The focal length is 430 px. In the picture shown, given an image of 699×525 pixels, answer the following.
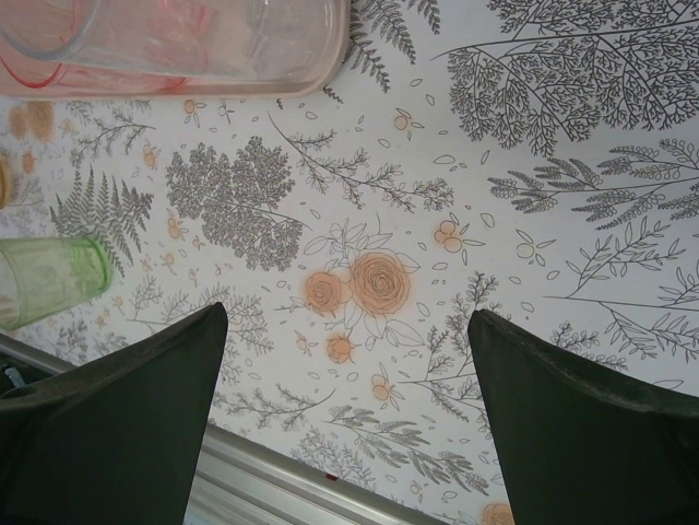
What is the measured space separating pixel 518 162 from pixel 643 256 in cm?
7.1

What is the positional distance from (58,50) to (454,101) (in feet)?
0.554

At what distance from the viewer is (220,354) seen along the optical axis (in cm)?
14.2

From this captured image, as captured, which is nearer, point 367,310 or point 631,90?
point 631,90

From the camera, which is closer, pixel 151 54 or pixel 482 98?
pixel 151 54

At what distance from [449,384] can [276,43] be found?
0.728ft

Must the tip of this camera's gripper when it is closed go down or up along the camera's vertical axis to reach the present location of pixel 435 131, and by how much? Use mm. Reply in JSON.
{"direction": "up", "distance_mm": 87}

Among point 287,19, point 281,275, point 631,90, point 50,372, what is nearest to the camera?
point 631,90

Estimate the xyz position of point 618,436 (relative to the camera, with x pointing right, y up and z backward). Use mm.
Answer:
(42, -27, -66)

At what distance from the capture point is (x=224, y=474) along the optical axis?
369mm

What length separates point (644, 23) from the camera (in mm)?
176

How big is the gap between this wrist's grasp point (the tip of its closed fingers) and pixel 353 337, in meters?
0.131

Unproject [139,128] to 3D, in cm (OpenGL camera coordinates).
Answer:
(-16.7, 10.4, -33.5)

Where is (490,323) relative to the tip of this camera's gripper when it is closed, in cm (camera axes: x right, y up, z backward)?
(4.3, 0.1, 2.3)

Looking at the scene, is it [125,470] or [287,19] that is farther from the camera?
[287,19]

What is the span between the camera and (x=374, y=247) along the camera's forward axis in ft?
0.842

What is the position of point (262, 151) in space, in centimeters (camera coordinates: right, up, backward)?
(-5.8, 7.2, -28.2)

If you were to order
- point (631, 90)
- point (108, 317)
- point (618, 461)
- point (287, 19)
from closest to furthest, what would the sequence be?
point (618, 461), point (631, 90), point (287, 19), point (108, 317)

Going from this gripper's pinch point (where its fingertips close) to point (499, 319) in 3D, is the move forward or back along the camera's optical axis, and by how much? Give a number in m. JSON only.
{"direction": "back", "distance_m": 0.021}

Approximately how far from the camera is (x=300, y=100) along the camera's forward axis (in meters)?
0.262

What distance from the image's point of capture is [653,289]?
19.3cm

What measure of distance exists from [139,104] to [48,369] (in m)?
0.335

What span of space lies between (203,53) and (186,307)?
0.215 m

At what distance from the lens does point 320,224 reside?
272 millimetres

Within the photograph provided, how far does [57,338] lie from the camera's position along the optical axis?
462 mm

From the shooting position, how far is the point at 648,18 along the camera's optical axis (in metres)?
0.176

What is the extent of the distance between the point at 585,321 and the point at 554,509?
143 millimetres
